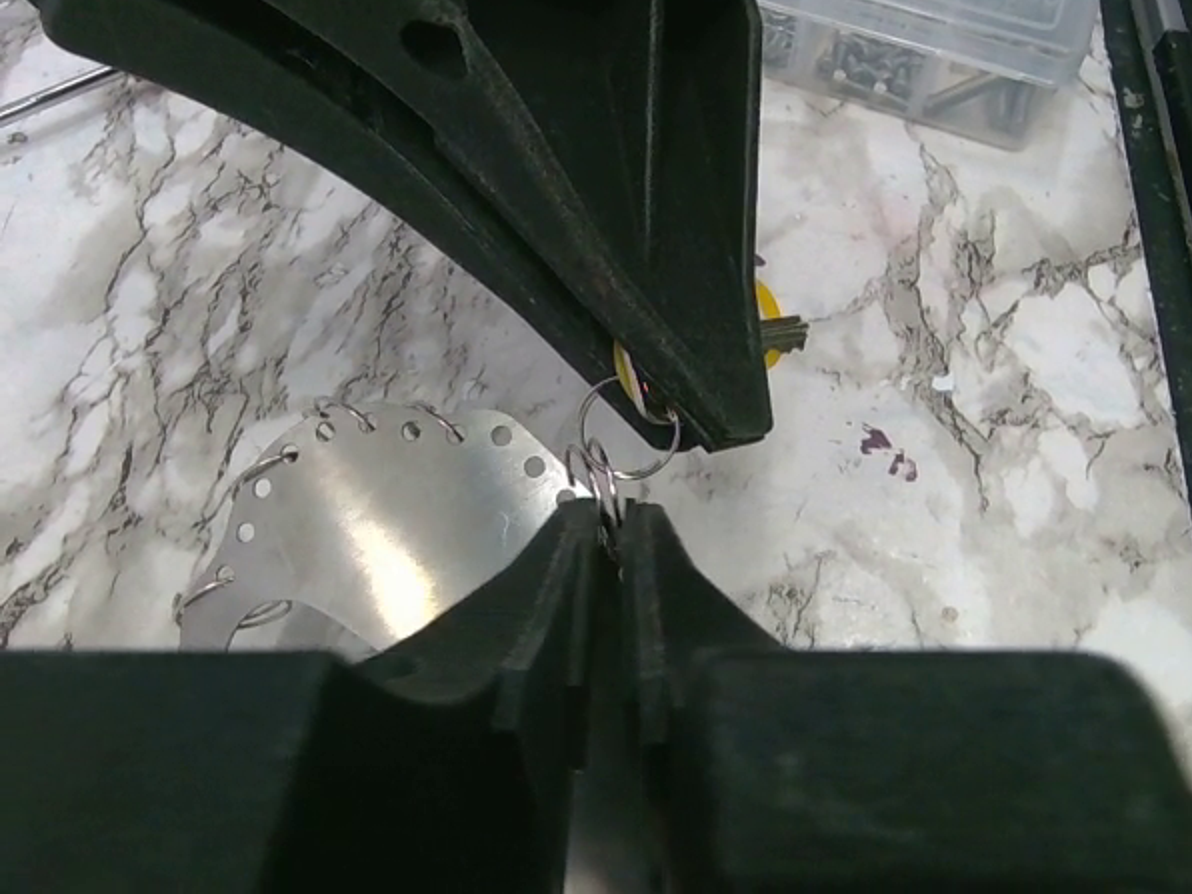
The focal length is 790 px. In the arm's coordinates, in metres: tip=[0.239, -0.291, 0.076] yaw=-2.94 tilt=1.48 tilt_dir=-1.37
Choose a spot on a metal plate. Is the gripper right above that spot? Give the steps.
Metal plate: at (385, 523)
Going straight down, the gripper lands at: (617, 636)
Error right in the image ≈ -0.045 m
Error up in the image ≈ 0.003 m
Image right, in the arm's axes = (cos(yaw), sin(yaw)) = (cos(-2.94), sin(-2.94)) = (-0.980, -0.200)
Image up, in the arm's axes = (-sin(yaw), cos(yaw)) = (0.200, -0.980)
Move = error right × image right + error up × image up = -0.045 × (-0.980, -0.200) + 0.003 × (0.200, -0.980) = (0.045, 0.006) m
Target = tip + move = (0.239, -0.291) + (0.045, 0.006) = (0.284, -0.285) m
Length of the move = √(0.045² + 0.006²) = 0.045 m
Lined up (within 0.02 m)? 0.045 ≥ 0.02, so no
